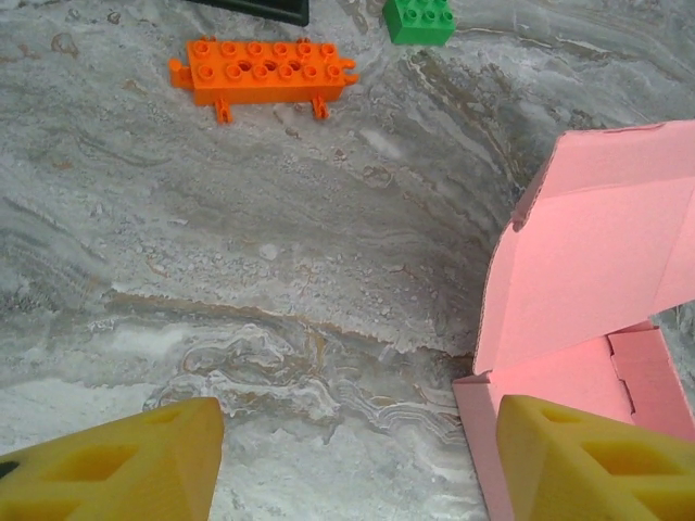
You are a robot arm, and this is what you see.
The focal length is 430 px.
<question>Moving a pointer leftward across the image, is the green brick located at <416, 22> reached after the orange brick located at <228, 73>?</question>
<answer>no</answer>
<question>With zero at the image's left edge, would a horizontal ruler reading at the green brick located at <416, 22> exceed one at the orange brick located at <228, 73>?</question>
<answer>yes</answer>
